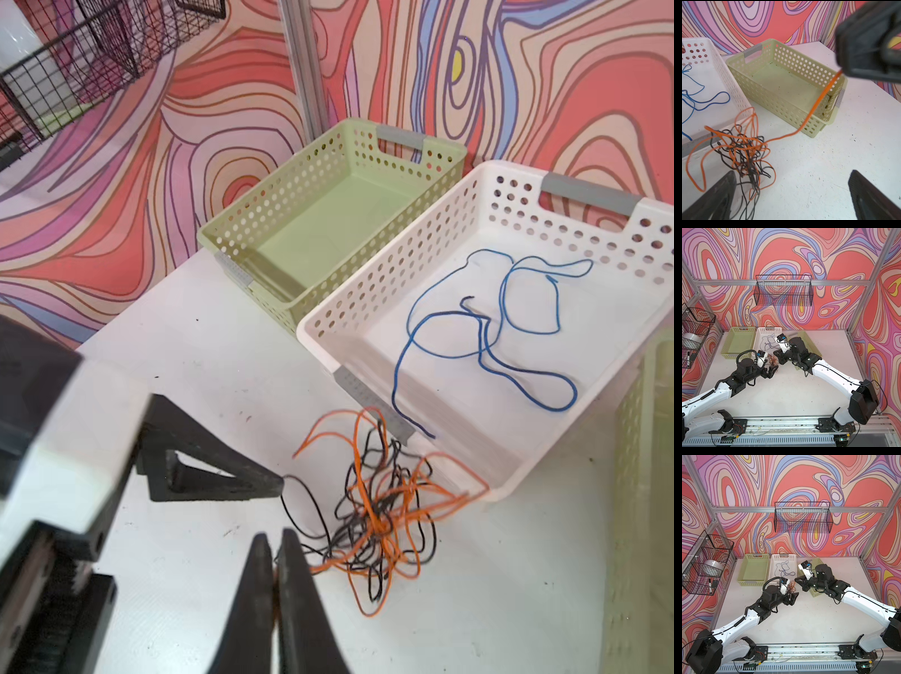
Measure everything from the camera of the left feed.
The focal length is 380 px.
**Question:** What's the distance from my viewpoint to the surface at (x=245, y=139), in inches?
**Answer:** about 25.1 in

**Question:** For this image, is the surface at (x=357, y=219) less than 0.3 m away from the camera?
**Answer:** no

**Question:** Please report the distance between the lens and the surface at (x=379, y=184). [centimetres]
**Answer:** about 60.0 cm

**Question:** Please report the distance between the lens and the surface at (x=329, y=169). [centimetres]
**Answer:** about 59.6 cm

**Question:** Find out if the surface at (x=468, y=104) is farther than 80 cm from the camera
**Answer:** no

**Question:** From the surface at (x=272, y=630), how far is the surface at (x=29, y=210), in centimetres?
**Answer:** about 61.1 cm

